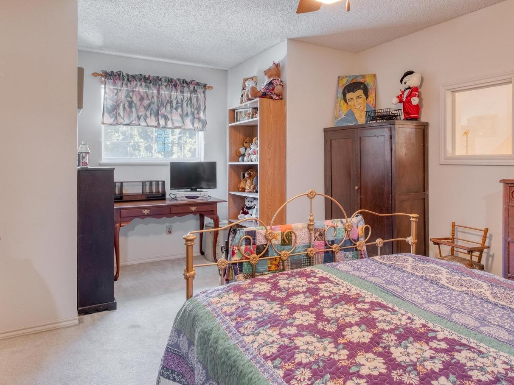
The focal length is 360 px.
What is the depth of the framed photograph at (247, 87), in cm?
385.2
